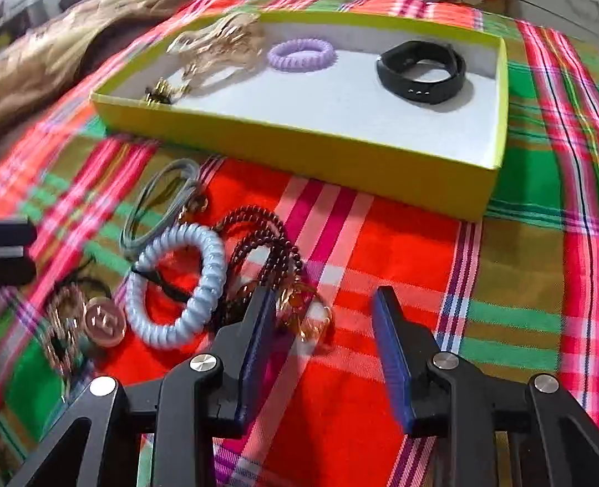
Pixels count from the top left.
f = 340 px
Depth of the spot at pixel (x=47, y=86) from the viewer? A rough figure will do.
20 in.

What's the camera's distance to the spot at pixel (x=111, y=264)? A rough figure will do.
6 in.

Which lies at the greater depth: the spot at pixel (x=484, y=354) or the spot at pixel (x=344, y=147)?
The spot at pixel (x=344, y=147).

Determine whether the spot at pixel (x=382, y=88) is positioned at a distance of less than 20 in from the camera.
Yep.

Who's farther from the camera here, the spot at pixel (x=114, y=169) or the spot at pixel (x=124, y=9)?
The spot at pixel (x=124, y=9).

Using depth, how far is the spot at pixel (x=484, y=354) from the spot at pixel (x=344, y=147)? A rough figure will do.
4 in.

